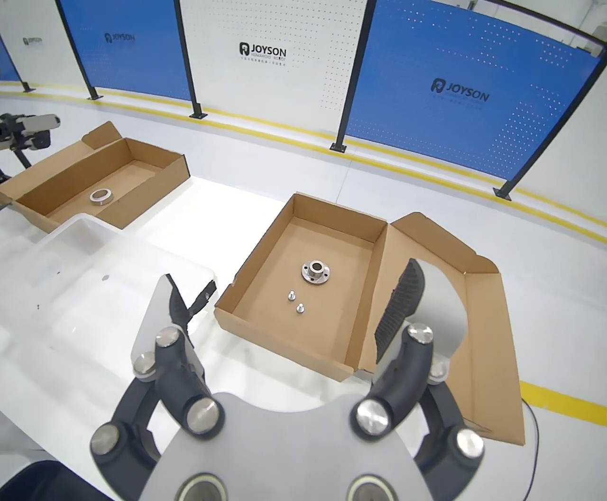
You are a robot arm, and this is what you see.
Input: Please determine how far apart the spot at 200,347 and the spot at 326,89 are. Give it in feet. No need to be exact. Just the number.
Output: 6
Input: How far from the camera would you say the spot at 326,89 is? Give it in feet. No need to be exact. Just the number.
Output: 5
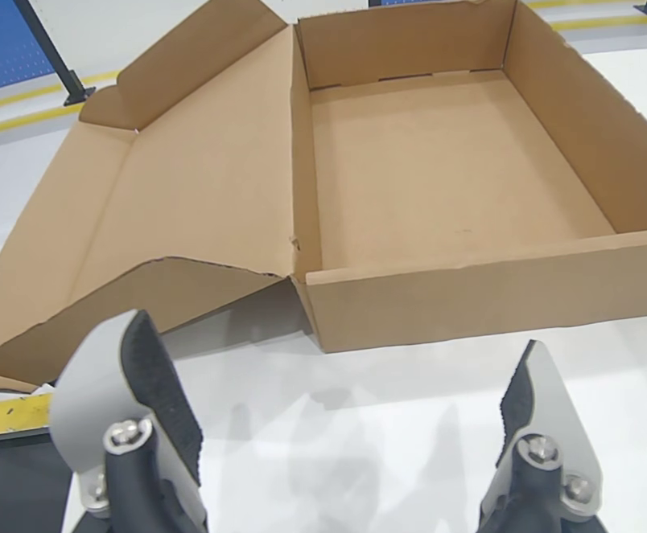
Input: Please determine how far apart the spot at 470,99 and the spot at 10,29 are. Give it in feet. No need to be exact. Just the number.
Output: 6
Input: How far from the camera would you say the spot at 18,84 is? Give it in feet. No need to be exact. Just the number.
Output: 5
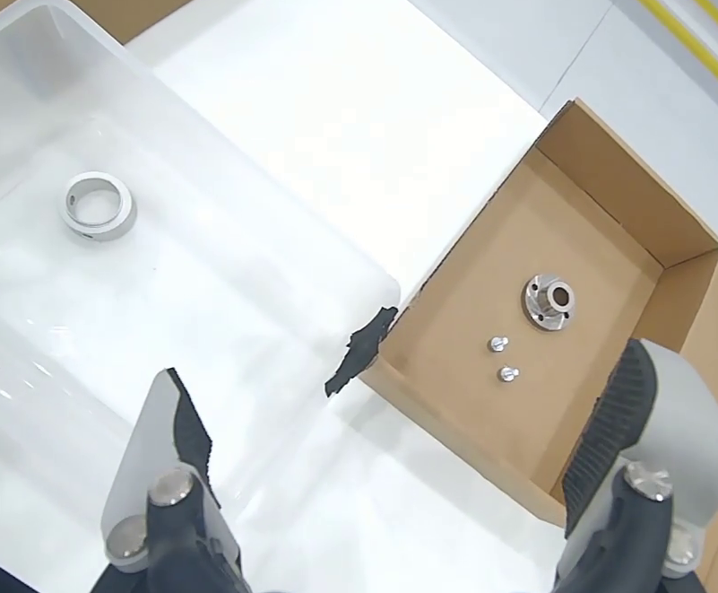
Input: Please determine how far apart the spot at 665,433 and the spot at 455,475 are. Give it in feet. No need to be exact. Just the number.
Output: 1
